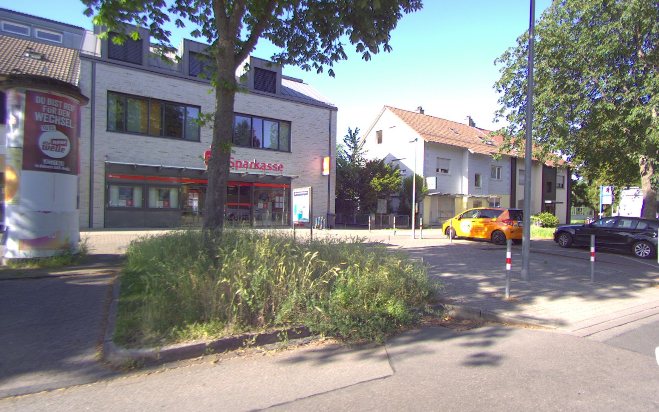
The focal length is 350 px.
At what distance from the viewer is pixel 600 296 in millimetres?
6317

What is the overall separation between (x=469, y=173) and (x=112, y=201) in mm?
25923

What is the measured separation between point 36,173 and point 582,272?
12878mm

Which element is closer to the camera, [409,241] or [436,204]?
[409,241]

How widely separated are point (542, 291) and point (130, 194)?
56.8 ft

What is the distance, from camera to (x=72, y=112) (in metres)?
8.41

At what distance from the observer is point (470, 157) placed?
1173 inches

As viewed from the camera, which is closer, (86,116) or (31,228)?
(31,228)

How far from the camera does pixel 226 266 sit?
4869 mm

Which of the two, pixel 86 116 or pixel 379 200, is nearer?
pixel 86 116

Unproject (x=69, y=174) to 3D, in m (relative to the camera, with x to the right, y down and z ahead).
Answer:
(-6.15, -0.72, 8.39)

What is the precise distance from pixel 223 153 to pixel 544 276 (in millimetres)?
7560

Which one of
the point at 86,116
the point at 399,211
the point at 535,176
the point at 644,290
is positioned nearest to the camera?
the point at 644,290

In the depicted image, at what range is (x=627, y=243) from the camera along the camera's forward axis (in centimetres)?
1286

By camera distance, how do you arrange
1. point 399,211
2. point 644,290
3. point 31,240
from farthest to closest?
1. point 399,211
2. point 31,240
3. point 644,290

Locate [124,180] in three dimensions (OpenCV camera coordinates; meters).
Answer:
(-9.70, -1.18, 16.76)

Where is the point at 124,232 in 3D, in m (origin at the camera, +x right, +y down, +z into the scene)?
(-8.11, 1.01, 13.99)

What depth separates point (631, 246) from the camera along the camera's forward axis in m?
12.7

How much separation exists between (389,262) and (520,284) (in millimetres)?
3226

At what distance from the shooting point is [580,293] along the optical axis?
6.52m

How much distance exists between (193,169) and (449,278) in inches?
585

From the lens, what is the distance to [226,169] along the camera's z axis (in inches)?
262

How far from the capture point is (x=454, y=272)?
8.18 meters
